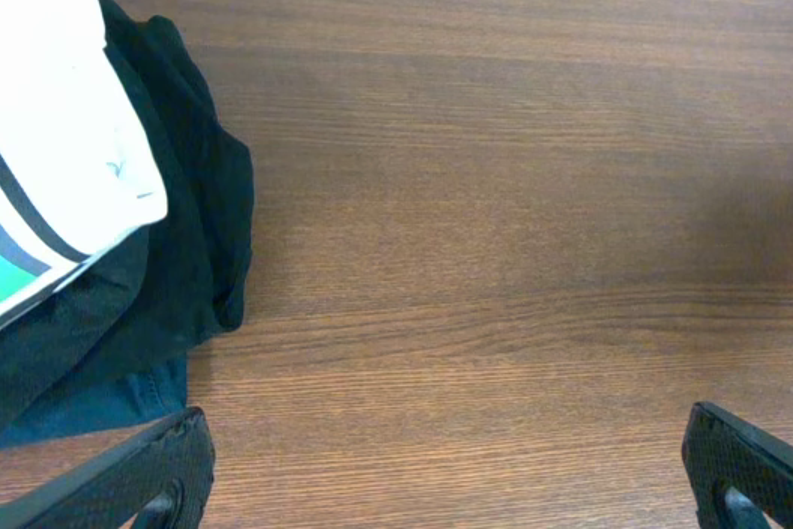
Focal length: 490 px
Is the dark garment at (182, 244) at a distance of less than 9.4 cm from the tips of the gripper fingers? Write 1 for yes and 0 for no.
0
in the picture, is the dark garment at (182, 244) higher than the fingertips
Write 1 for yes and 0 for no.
1
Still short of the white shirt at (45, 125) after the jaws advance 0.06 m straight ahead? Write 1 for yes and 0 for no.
1
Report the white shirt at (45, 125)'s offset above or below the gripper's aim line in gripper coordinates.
3.9 cm up
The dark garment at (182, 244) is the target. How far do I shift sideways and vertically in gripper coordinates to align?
14.7 cm to the left and 3.7 cm down
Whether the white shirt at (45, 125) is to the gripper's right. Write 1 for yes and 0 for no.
0
